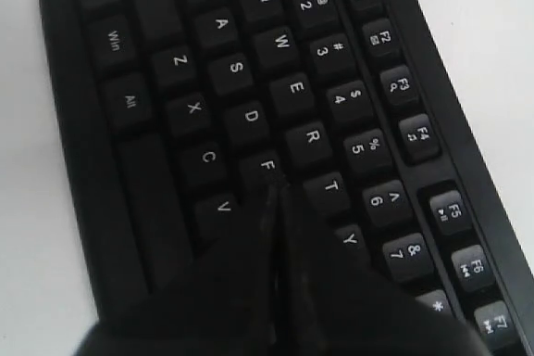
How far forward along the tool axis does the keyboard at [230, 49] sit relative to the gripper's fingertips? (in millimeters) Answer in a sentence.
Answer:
Only counting the approach direction, the keyboard at [230, 49] is forward of the fingertip plane by 68mm.
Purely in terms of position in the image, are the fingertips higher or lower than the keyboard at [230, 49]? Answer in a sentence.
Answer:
In the image, the fingertips appear lower than the keyboard at [230, 49].
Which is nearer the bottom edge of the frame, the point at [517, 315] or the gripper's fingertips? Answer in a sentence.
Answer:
The point at [517, 315] is closer to the bottom edge than the gripper's fingertips.
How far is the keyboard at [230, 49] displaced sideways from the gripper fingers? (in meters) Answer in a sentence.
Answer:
The lateral shift required before the jaws line up with the keyboard at [230, 49] is 0.016m left.
